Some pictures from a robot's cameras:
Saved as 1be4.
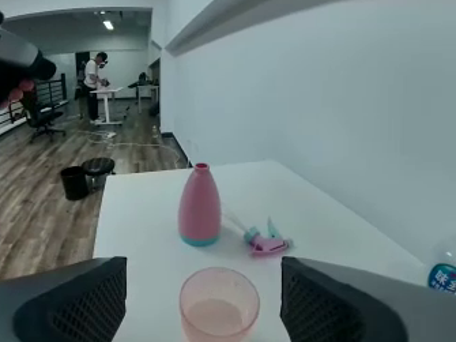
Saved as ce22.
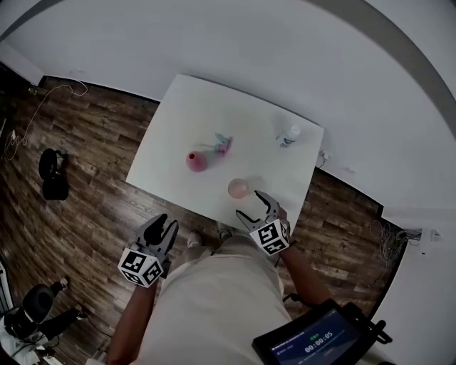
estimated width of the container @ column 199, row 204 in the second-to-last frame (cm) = 6.9
